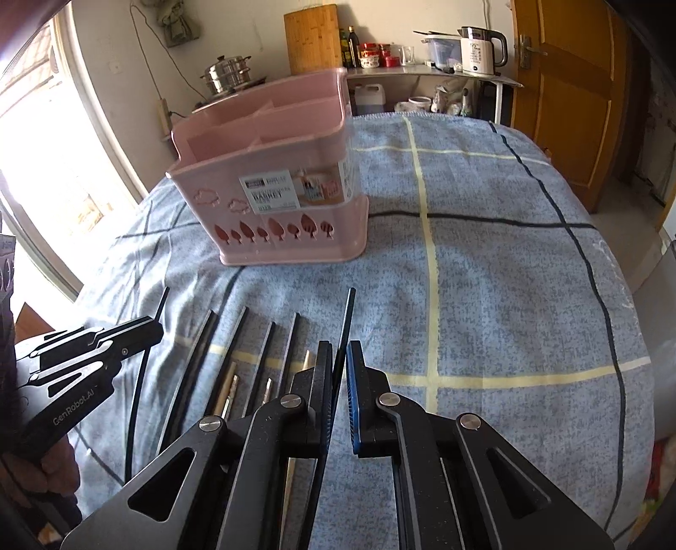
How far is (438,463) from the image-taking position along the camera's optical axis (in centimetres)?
4.7

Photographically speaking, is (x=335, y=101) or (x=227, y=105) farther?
(x=227, y=105)

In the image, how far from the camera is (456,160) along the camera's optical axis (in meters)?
0.29

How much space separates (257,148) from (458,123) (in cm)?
39.3

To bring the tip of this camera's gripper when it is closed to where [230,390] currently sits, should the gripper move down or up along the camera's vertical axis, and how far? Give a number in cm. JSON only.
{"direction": "down", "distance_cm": 3.9}

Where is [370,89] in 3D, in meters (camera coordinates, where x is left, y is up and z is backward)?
(-0.184, 1.037, -1.096)

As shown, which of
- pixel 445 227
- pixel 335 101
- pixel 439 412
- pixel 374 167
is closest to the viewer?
pixel 439 412

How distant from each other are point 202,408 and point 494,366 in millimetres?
203

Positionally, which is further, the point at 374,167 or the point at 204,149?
the point at 374,167

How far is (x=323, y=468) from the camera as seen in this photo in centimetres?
12.2

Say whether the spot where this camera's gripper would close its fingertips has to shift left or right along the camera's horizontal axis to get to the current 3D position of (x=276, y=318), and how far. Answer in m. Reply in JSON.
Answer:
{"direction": "left", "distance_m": 0.047}

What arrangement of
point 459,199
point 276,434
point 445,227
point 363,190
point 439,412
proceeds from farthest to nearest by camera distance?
point 363,190, point 459,199, point 445,227, point 439,412, point 276,434

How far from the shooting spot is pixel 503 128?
1.090 feet

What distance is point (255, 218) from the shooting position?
19.6 cm

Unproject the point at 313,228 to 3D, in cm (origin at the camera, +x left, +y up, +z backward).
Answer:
(1.8, 4.4, -20.2)

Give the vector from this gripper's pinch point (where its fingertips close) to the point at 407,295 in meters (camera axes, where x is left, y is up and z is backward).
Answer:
(-0.050, 0.028, -0.051)

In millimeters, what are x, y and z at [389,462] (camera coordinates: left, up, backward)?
(-30, -100, -119)

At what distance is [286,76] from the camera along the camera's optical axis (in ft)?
3.81

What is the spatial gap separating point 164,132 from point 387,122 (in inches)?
55.75

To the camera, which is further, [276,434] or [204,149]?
[204,149]

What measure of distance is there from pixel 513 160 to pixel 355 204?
0.28 metres

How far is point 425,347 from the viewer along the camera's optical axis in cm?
15.6

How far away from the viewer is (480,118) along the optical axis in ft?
3.47

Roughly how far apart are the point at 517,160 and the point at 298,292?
13.71 inches

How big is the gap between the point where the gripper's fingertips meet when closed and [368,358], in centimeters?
3.8

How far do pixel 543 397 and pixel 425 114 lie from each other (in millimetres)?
475

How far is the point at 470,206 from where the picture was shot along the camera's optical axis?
0.23 meters
